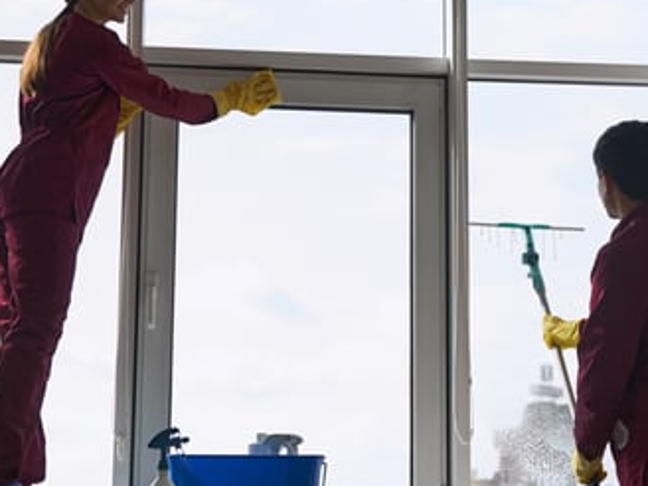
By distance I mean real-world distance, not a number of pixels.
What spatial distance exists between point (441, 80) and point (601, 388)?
138 centimetres

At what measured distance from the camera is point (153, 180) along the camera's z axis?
3752 millimetres

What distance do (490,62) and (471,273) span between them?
61cm

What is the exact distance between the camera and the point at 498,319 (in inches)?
148

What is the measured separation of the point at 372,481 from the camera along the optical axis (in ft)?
12.1

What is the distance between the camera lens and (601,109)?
3913mm

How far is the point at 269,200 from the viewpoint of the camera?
3.79 m

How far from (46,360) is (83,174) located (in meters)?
0.45

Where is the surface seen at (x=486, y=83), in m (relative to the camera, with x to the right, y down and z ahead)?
(0.47, -0.46, 3.90)

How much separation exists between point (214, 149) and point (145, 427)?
778 mm

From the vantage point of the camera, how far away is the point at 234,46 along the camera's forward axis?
3.84m

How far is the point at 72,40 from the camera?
10.8 feet

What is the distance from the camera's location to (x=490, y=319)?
12.3 feet

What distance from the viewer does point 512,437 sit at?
3707 mm

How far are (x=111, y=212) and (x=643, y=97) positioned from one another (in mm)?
1545

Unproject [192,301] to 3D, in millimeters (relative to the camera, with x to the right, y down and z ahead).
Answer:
(-352, 157, 3728)

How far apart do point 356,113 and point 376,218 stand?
1.00ft

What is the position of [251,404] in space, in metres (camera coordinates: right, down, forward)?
(-0.19, 0.43, 3.70)
